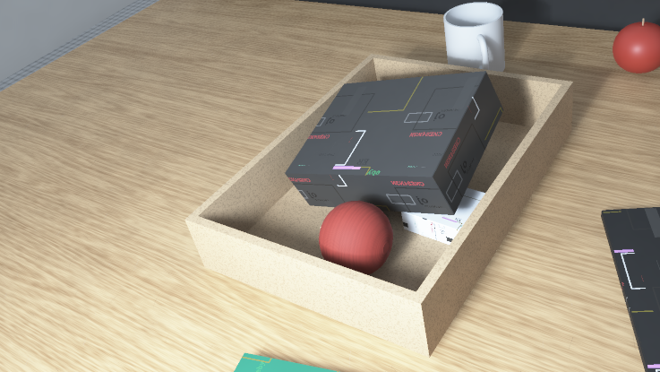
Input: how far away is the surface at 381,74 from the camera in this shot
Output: 98.3 centimetres
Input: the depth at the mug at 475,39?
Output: 96.8 centimetres
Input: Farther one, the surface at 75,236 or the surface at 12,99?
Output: The surface at 12,99
